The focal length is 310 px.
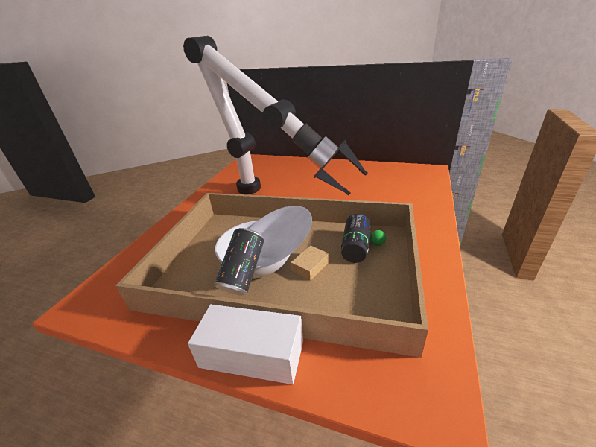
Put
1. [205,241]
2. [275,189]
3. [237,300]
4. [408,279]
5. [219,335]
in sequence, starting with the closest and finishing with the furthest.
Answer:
[219,335] < [237,300] < [408,279] < [205,241] < [275,189]

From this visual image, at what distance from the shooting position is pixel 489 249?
2004 millimetres

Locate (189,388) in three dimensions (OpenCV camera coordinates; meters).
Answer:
(-0.490, 0.747, 1.385)

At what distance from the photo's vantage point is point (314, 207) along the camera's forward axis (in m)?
0.87

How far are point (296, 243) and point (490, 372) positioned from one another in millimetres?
1256

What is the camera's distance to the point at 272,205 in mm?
904

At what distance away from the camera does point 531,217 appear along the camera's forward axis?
1.68m

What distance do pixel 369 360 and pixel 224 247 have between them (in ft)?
1.36

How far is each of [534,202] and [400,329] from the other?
164.3 centimetres

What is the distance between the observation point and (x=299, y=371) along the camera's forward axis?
0.52 meters

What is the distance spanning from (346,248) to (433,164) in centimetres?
67.0

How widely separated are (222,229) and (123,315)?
1.116 ft

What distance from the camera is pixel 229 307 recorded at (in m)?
0.56

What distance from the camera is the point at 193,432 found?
123.4cm

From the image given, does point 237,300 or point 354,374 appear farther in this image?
point 237,300

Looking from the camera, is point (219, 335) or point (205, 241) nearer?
point (219, 335)

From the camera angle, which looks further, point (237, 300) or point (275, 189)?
point (275, 189)

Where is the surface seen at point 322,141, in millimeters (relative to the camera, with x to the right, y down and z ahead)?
(65, -220, 827)

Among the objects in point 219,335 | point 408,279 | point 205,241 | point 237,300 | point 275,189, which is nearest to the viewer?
point 219,335

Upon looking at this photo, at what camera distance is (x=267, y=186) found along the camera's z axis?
111.8 centimetres

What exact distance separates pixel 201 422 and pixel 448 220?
123.2cm

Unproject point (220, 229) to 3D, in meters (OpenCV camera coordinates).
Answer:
(-0.230, 0.016, 0.903)

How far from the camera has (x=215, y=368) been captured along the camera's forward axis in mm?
531
